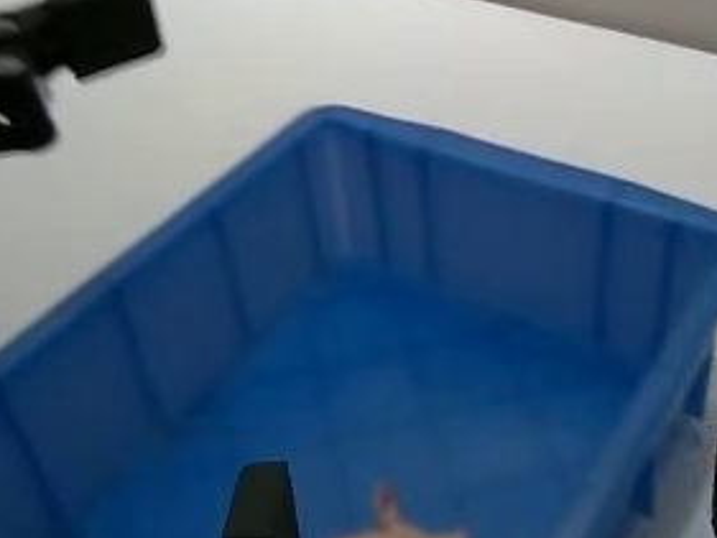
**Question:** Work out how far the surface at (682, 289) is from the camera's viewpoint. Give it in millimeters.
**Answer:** 330 millimeters.

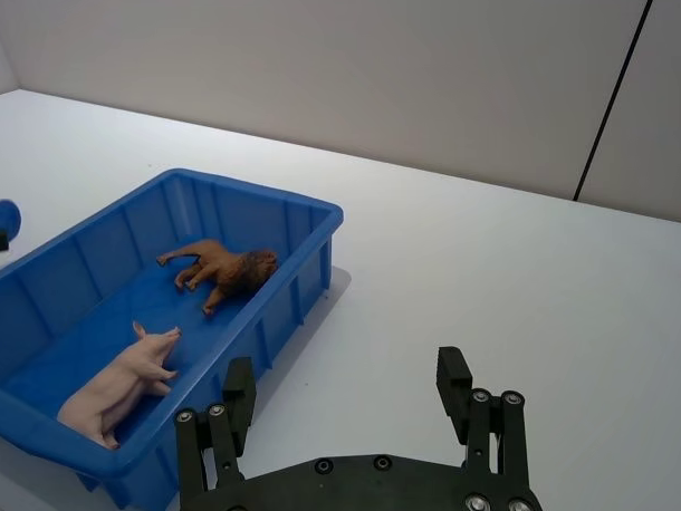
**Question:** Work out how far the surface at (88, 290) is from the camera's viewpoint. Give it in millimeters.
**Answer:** 342 millimeters.

